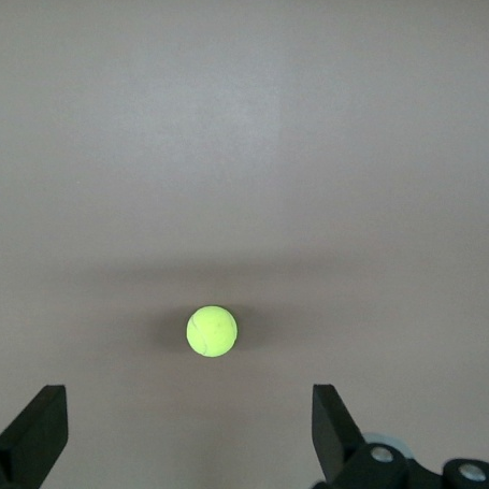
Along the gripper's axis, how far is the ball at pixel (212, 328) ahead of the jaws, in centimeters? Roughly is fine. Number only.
34

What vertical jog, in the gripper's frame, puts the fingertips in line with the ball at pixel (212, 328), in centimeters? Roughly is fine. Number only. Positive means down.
8

